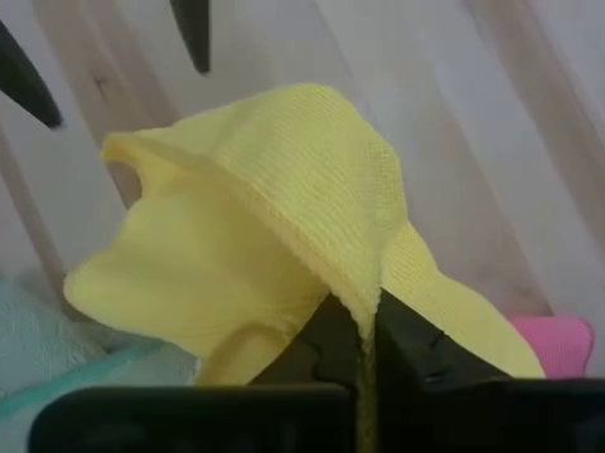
| the yellow towel @ (354, 292) depth from viewpoint (centimetres) | 9.3 |
| sensor-to-pixel (9, 233) distance (centimetres) | 19.1 |
| pixel (542, 214) z distance from camera (centimetres) | 22.3 |
